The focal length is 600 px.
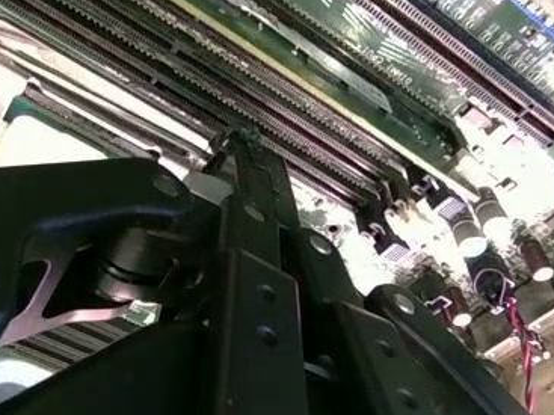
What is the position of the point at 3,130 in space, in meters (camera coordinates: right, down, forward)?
(-0.074, -0.021, 0.154)

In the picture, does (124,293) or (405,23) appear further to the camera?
(405,23)

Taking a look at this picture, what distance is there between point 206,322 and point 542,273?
0.136 metres

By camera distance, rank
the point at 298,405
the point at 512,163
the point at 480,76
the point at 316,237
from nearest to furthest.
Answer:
the point at 298,405 → the point at 316,237 → the point at 480,76 → the point at 512,163

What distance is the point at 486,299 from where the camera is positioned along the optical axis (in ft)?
0.632

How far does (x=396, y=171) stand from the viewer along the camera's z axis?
0.179 m

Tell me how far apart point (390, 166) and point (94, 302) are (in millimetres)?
101

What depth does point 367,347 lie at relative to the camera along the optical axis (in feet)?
0.310

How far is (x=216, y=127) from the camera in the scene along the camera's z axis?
165 mm

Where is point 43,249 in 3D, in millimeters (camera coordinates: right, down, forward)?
(-36, 7, 89)

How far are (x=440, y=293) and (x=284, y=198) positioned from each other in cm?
8.7

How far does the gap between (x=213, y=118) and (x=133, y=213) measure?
64 millimetres

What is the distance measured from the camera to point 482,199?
18.8cm

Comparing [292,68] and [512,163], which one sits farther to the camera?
[512,163]

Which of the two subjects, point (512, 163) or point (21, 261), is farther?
point (512, 163)

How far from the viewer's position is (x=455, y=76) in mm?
150

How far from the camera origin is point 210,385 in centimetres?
7.3

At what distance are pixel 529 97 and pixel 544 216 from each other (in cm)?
5.3

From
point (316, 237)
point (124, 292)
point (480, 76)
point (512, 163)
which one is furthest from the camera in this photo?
point (512, 163)

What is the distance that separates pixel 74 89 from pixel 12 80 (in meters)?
0.016

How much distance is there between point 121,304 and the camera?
0.363ft

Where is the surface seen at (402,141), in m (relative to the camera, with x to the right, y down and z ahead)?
(0.027, -0.015, 0.137)

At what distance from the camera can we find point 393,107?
147 mm
